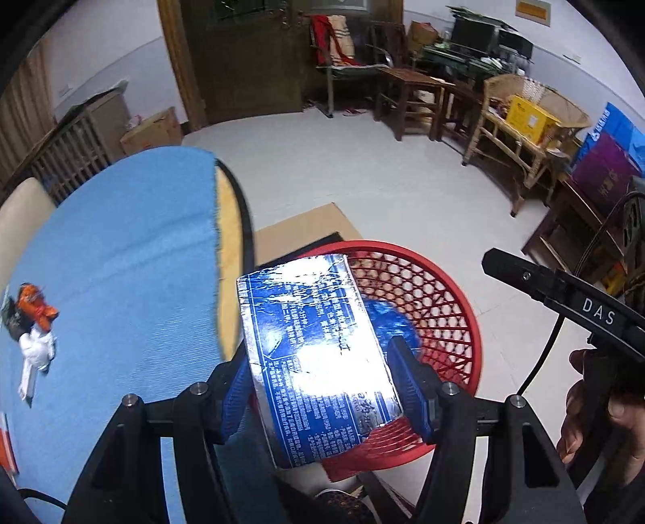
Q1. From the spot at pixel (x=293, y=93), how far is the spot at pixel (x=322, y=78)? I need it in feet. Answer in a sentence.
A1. The segment joining the spot at pixel (x=293, y=93) and the spot at pixel (x=322, y=78) has a length of 1.1 feet.

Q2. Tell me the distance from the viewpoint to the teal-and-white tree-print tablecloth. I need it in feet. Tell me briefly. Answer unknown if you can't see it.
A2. unknown

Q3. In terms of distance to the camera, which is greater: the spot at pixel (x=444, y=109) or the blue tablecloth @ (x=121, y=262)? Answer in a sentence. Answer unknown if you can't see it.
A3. In this photo, of the spot at pixel (x=444, y=109) and the blue tablecloth @ (x=121, y=262), the more distant one is the spot at pixel (x=444, y=109).

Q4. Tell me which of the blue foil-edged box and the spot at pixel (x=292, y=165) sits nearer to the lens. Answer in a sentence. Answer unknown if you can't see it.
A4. Between the blue foil-edged box and the spot at pixel (x=292, y=165), the one more in the foreground is the blue foil-edged box.

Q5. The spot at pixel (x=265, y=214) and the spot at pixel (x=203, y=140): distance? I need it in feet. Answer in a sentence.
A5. In the real scene, the spot at pixel (x=265, y=214) and the spot at pixel (x=203, y=140) are separated by 4.4 feet, point to point.

